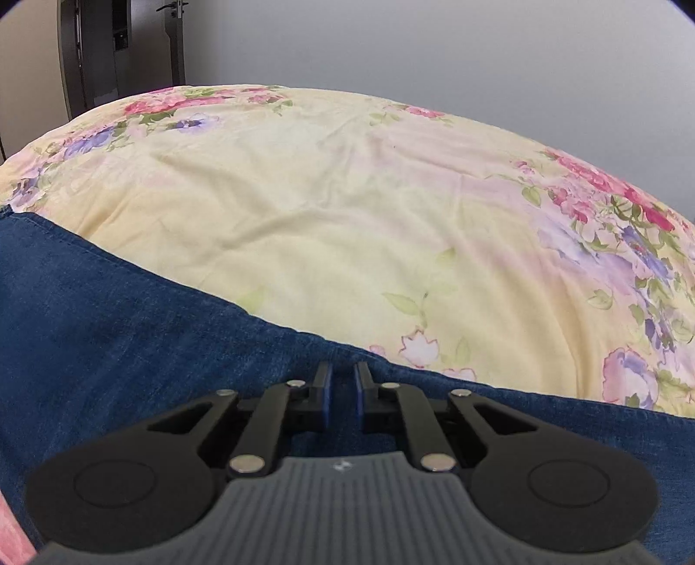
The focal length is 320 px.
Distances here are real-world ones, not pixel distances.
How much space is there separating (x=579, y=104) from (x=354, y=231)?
1.618 m

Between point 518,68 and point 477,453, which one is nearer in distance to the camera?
point 477,453

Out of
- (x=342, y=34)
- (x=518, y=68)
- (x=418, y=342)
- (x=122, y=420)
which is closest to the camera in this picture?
(x=122, y=420)

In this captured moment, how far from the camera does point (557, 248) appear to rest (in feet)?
0.832

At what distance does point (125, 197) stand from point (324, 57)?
1.679m

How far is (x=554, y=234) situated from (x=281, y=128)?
14.24 inches

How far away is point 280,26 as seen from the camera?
1.381 m

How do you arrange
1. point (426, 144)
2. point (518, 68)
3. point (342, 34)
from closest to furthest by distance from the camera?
1. point (426, 144)
2. point (518, 68)
3. point (342, 34)

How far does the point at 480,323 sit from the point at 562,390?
0.238ft

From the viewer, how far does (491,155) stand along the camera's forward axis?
0.386 metres

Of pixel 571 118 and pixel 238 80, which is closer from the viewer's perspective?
pixel 571 118

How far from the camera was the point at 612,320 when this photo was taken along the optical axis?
0.197 meters

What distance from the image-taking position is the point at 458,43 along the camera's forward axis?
3.734ft

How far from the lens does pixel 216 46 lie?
5.178ft

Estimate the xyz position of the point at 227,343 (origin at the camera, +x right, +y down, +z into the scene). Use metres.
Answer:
(-0.065, 0.028, 0.172)

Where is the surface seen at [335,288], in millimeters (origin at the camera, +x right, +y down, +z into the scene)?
(-5, -2, 212)

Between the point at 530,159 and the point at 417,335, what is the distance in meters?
0.381

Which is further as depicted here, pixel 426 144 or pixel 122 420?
pixel 426 144

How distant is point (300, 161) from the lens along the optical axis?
32.9 centimetres

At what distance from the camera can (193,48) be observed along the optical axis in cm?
162.8

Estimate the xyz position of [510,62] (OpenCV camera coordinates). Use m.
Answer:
(0.783, -1.078, 1.091)

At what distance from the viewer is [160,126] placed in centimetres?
40.3

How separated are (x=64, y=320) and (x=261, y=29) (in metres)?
2.047
